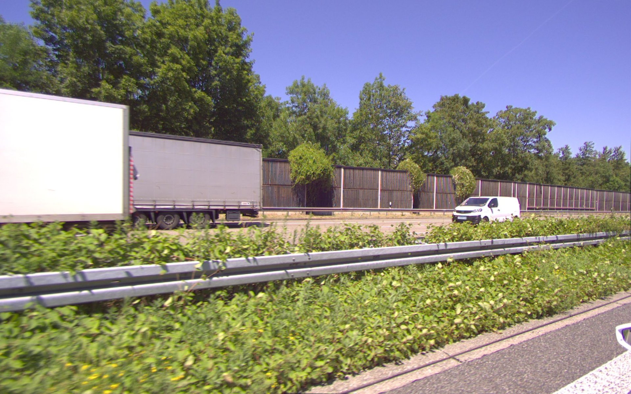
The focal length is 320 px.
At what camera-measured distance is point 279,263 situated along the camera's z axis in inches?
157

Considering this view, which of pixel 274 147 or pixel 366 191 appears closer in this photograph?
pixel 274 147

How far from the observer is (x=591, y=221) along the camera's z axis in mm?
8871

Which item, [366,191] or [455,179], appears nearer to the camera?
[366,191]

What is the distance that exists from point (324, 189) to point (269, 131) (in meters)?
6.80

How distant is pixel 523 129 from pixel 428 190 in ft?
84.5

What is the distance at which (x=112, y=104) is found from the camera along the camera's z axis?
667cm

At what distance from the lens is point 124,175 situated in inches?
269

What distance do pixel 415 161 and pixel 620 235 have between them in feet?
90.7

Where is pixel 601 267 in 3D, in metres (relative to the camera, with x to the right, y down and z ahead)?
(5.40, 1.25, 6.15)

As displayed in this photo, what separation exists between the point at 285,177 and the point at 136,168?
10.2 metres

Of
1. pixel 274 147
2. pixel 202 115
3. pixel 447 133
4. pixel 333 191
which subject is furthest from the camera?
pixel 447 133

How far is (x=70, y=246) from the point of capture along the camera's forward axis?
3042 millimetres

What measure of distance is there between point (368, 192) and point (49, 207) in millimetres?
26351

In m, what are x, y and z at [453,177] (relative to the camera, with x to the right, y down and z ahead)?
(15.00, -2.38, 35.80)

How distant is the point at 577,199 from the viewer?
174 feet

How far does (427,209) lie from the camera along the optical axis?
32.1 m

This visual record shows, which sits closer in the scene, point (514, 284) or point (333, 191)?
point (514, 284)

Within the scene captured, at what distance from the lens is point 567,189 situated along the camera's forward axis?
51.0 m

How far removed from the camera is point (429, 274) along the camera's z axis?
4.88 metres

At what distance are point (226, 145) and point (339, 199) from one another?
21.9 meters

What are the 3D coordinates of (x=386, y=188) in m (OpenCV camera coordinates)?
(6.66, -0.98, 31.38)

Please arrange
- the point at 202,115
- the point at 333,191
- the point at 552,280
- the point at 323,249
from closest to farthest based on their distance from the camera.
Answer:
the point at 323,249
the point at 552,280
the point at 202,115
the point at 333,191
